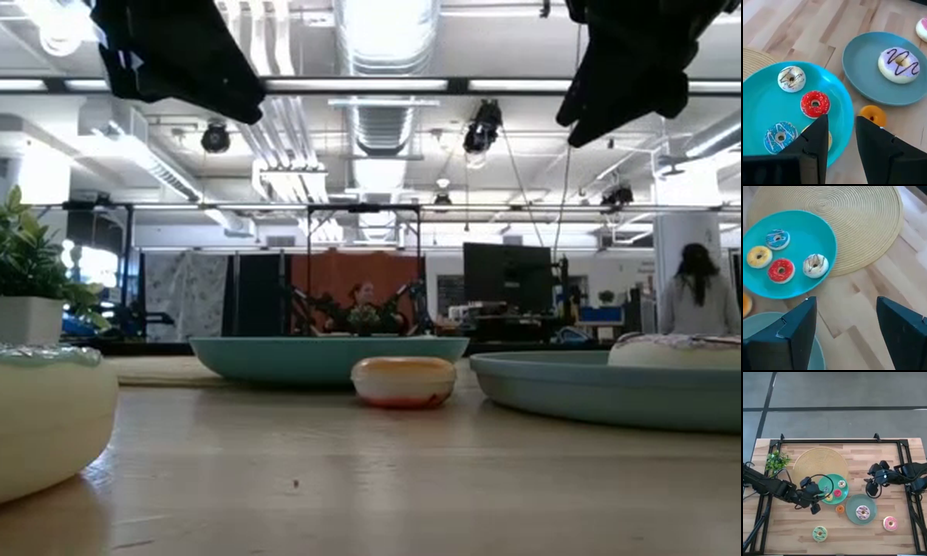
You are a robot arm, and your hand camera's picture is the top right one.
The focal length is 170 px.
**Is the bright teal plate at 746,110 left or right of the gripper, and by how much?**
left 14.7 cm

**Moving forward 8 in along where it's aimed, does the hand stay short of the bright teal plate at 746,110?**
no

